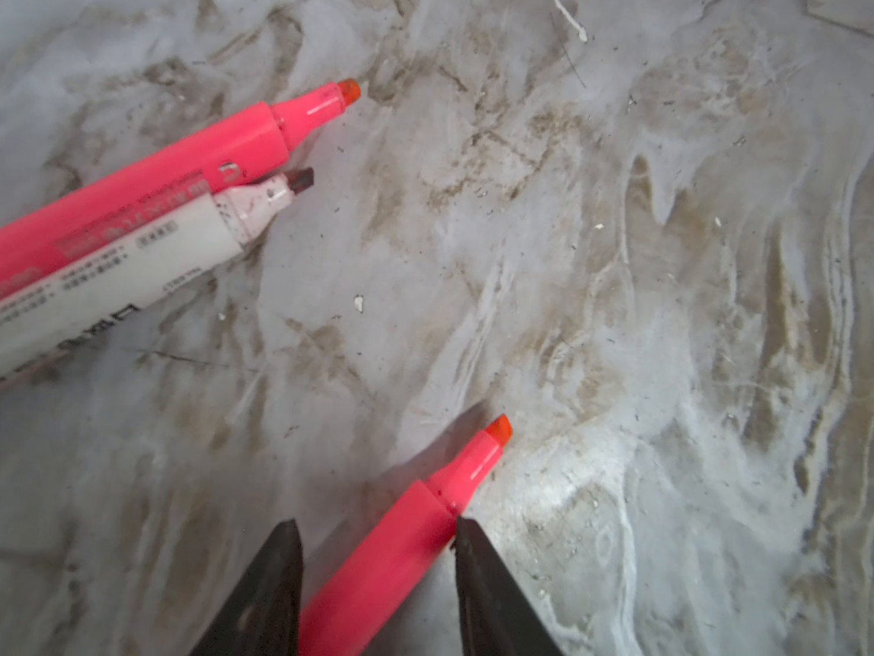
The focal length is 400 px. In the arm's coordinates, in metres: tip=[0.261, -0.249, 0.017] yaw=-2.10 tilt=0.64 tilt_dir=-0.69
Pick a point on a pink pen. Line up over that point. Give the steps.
Pink pen: pixel (465, 469)
Going straight down, the gripper lands at: (377, 552)
Gap right in the picture: about 0.023 m
Gap up in the picture: about 0.017 m
Picture right, in the arm's axes = (cos(yaw), sin(yaw)) = (cos(-2.10), sin(-2.10)) = (-0.505, -0.863)
Picture up, in the arm's axes = (-sin(yaw), cos(yaw)) = (0.863, -0.505)
Move = gap right * picture right + gap up * picture up = 0.023 * (-0.505, -0.863) + 0.017 * (0.863, -0.505) = (0.003, -0.028) m
Goal = tip + move = (0.261, -0.249) + (0.003, -0.028) = (0.264, -0.277) m
Distance to move = sqrt(0.003^2 + (-0.028)^2) = 0.028 m
Lined up before the move (within 0.02 m)? 0.028 >= 0.02, so no
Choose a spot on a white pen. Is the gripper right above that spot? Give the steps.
White pen: pixel (65, 290)
Going straight down, the gripper lands at: (377, 552)
Gap right in the picture: about -0.070 m
Gap up in the picture: about 0.055 m
Picture right, in the arm's axes = (cos(yaw), sin(yaw)) = (cos(-2.10), sin(-2.10)) = (-0.505, -0.863)
Picture up, in the arm's axes = (-sin(yaw), cos(yaw)) = (0.863, -0.505)
Move = gap right * picture right + gap up * picture up = -0.070 * (-0.505, -0.863) + 0.055 * (0.863, -0.505) = (0.083, 0.033) m
Goal = tip + move = (0.261, -0.249) + (0.083, 0.033) = (0.344, -0.216) m
Distance to move = sqrt(0.083^2 + 0.033^2) = 0.089 m
Lined up (within 0.02 m)? 0.089 >= 0.02, so no
